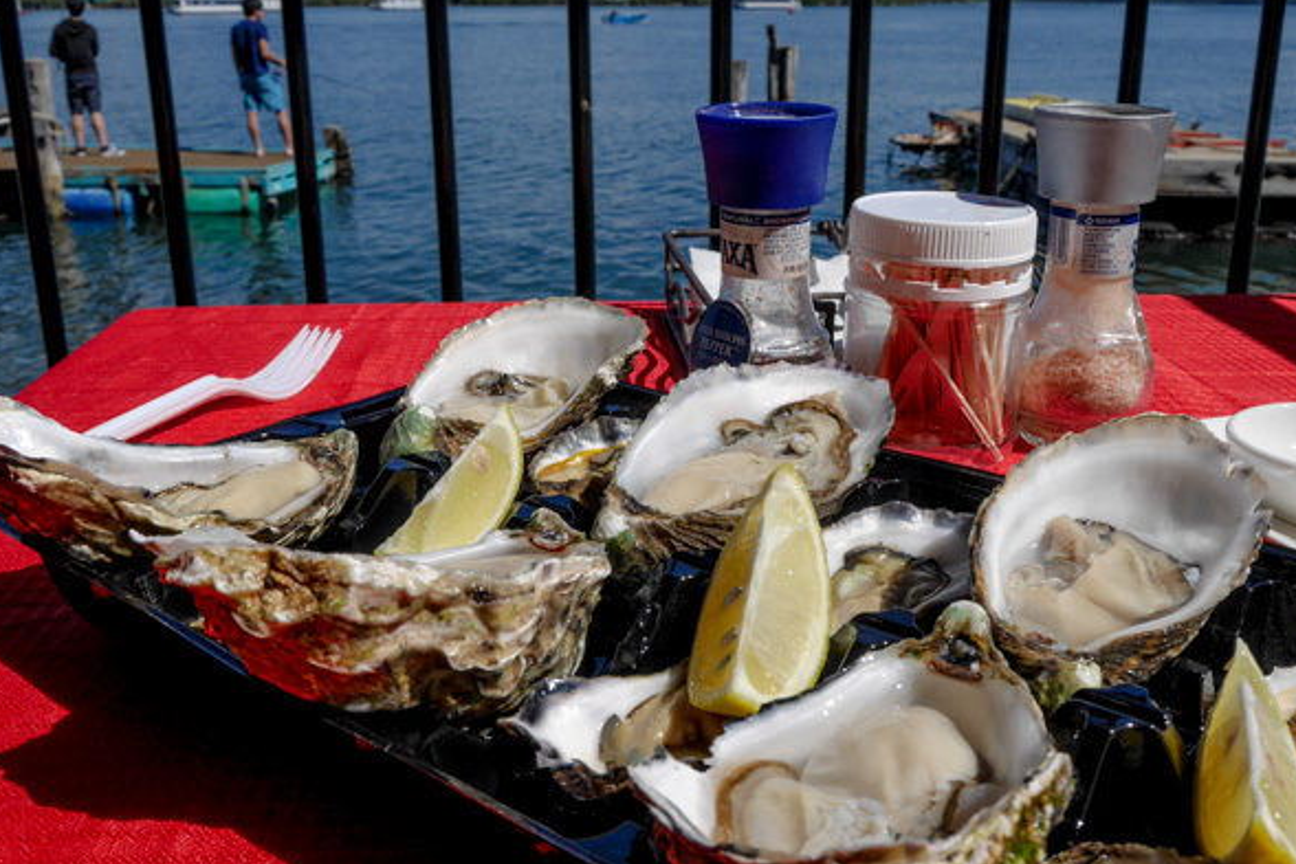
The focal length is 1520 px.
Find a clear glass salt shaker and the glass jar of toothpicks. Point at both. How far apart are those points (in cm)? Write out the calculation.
Clear glass salt shaker: pixel (1090, 267), depth ≈ 52.9 cm
Glass jar of toothpicks: pixel (940, 311), depth ≈ 50.6 cm
Gap in the image plane ≈ 5.9 cm
Depth gap = 52.9 − 50.6 = 2.3 cm
Straight-line distance = √(gap in the image plane² + depth gap²) = √(5.9² + 2.3²) = 6.3 cm
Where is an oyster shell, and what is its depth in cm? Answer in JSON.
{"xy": [399, 614], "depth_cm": 33.7}
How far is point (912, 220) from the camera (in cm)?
48.8
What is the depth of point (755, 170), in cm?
51.2
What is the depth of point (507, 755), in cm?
34.5
